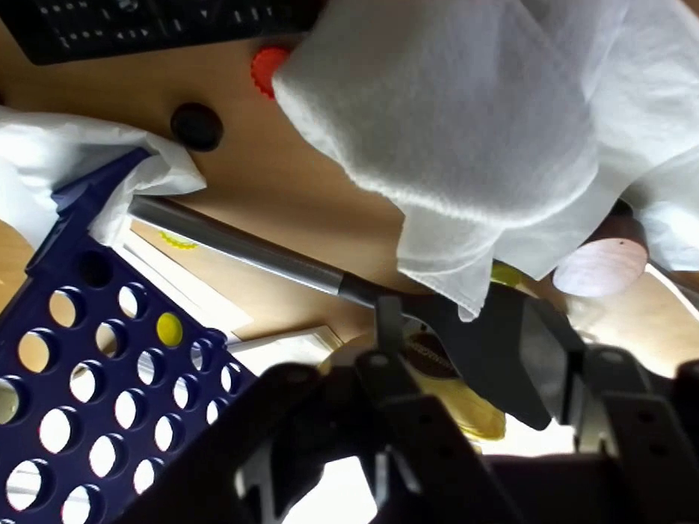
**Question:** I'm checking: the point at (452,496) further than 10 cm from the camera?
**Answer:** nope

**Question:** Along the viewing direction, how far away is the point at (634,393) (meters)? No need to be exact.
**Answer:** 0.11 m

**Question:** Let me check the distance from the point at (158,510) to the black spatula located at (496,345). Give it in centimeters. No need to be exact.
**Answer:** 33 cm

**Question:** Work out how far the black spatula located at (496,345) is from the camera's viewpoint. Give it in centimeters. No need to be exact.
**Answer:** 38 cm

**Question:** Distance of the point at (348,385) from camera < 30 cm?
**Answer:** yep

